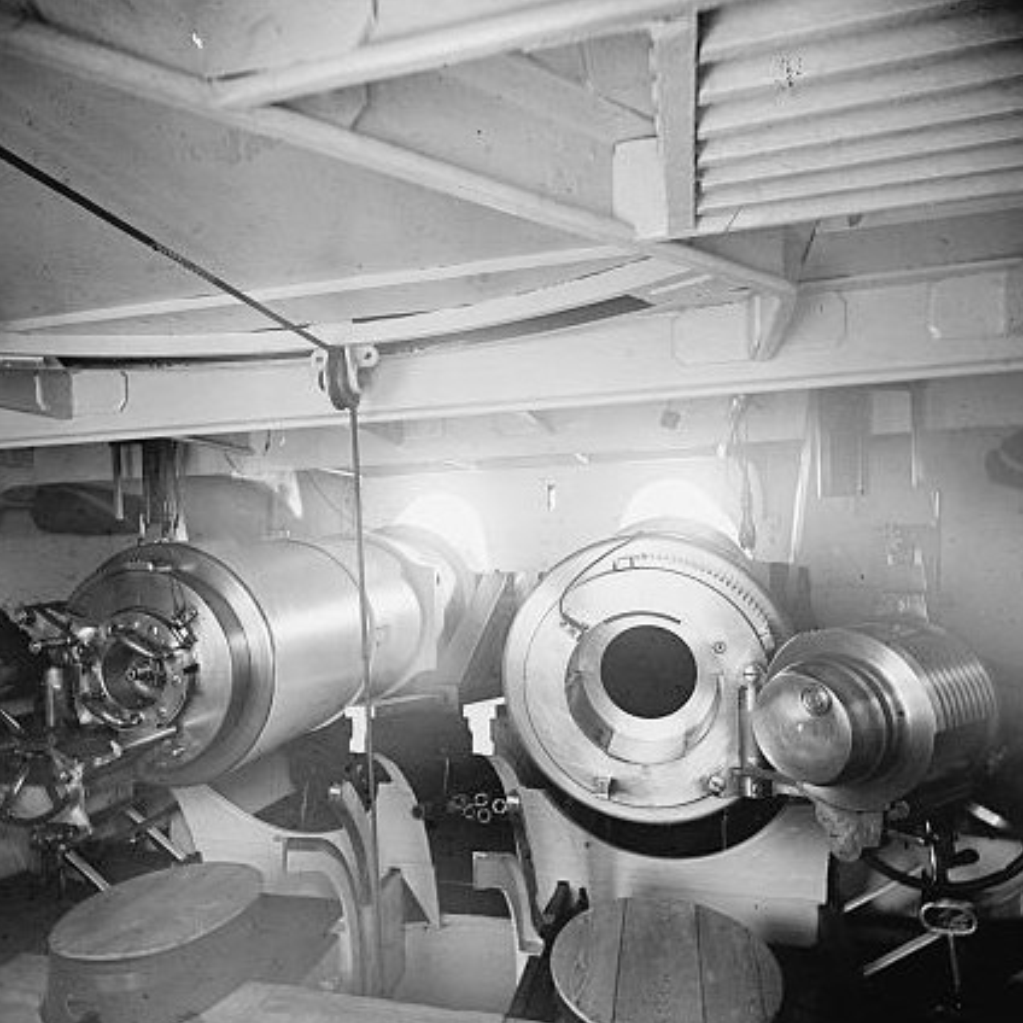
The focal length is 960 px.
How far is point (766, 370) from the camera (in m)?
2.899
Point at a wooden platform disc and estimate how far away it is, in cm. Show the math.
Pixel: (667, 975)
Edges: (553, 954), (780, 997)
Apparent size = √((780 - 553)² + (997 - 954)²) = 231 px
Physical size ≈ 73.8 cm
Depth = focal length × physical size / apparent size = 960 × 73.8 / 231 = 306.7 cm
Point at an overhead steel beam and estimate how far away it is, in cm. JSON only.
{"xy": [568, 365], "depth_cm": 307.7}
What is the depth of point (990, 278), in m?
2.691
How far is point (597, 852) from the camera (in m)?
3.792
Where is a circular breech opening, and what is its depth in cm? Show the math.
Pixel: (647, 671)
Edges: (601, 657), (696, 686)
Apparent size = √((696 - 601)² + (686 - 657)²) = 99 px
Physical size ≈ 37.6 cm
Depth = focal length × physical size / apparent size = 960 × 37.6 / 99 = 364.6 cm
